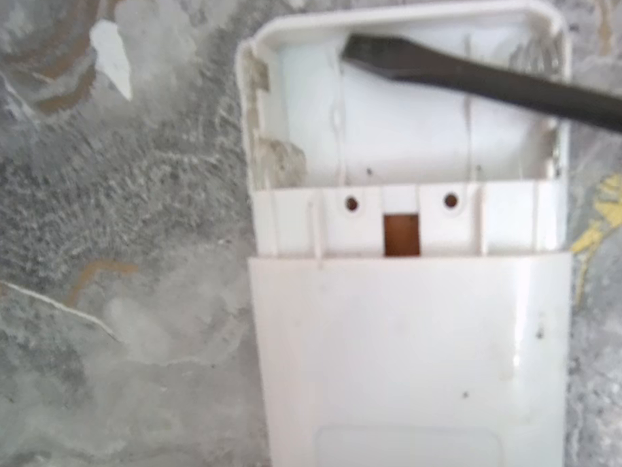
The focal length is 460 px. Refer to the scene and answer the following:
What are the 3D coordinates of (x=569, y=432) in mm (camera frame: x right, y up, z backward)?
(50, -36, -77)

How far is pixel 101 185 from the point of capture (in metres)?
0.107

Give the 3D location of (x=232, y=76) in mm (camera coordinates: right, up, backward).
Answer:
(-13, 26, -95)

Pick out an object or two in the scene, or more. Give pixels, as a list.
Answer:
- white remote control (408, 375)

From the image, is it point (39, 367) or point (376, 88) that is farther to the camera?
point (39, 367)

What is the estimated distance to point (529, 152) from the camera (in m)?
0.073

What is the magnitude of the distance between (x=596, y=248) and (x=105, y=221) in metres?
0.097

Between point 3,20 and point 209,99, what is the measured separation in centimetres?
4.3

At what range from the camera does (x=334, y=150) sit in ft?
0.285

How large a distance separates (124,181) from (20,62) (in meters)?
0.028

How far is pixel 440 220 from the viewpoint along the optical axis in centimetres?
7.1

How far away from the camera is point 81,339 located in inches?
4.43

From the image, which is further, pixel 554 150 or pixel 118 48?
pixel 118 48

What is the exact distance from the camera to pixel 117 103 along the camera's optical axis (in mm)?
104

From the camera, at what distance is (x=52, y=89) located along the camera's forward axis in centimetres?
10.8

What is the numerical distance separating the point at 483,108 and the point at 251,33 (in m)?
0.044

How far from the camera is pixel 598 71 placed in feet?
0.235

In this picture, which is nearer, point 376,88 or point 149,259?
point 376,88
